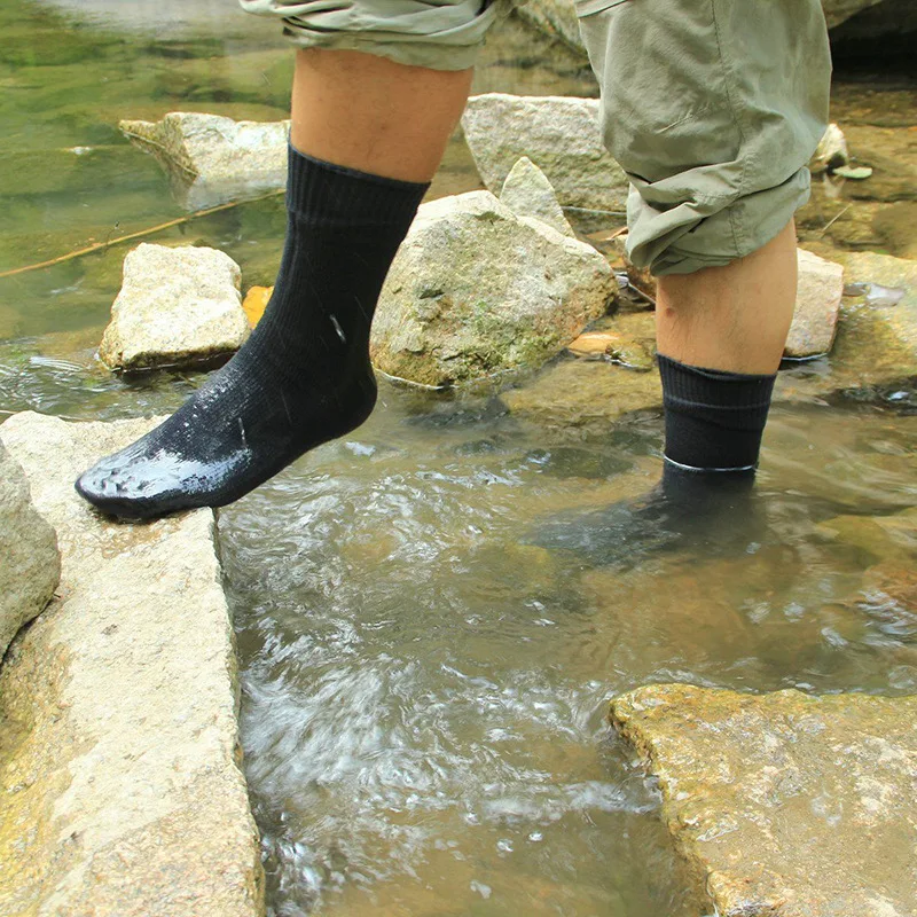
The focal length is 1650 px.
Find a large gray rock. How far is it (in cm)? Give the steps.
Location: (483, 292)
Opposite edges: (373, 324), (604, 260)
Apparent span = √((604 − 373)² + (324 − 260)²) = 240 px
Actual span ≈ 31.6 cm
Distance = focal length × actual span ÷ apparent span = 1650 × 31.6 ÷ 240 = 217.2 cm
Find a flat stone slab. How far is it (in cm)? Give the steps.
Location: (174, 310)
Opposite edges: (99, 350), (240, 274)
Apparent span = √((240 − 99)² + (350 − 274)²) = 160 px
Actual span ≈ 21.5 cm
Distance = focal length × actual span ÷ apparent span = 1650 × 21.5 ÷ 160 = 221.7 cm
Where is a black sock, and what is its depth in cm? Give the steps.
Location: (280, 357)
Opposite edges: (156, 515), (404, 181)
Apparent span = √((404 − 156)² + (515 − 181)²) = 416 px
Actual span ≈ 37.1 cm
Distance = focal length × actual span ÷ apparent span = 1650 × 37.1 ÷ 416 = 147.2 cm
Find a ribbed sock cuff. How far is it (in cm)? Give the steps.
Location: (347, 195)
Opposite edges: (287, 183), (416, 209)
Apparent span = √((416 − 287)² + (209 − 183)²) = 132 px
Actual span ≈ 10.9 cm
Distance = focal length × actual span ÷ apparent span = 1650 × 10.9 ÷ 132 = 136.2 cm
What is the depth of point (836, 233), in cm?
259.8
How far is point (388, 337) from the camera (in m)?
2.141
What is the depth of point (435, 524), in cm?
160.9
